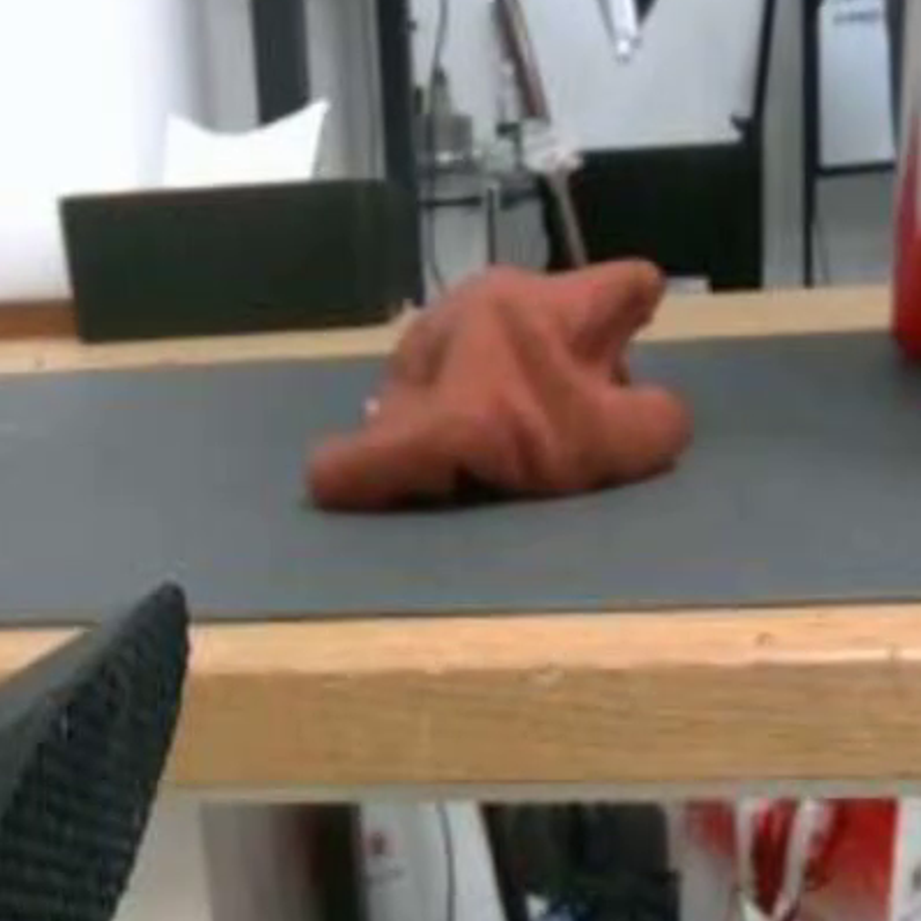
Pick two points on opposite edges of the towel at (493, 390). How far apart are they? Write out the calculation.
Real size ≈ 7.3 cm
Edges: (485, 272), (501, 498)
Apparent size = √((501 - 485)² + (498 - 272)²) = 227 px
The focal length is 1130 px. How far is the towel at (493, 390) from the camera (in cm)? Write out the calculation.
Distance from the camera = focal length · real size / apparent size = 1130 · 7.3 / 227 = 36.3 cm
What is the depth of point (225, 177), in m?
0.860
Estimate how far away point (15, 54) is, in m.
0.891
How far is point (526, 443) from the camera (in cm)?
33.8
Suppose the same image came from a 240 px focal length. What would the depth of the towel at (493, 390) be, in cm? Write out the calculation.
Distance from the camera = focal length · real size / apparent size = 240 · 7.3 / 227 = 7.7 cm
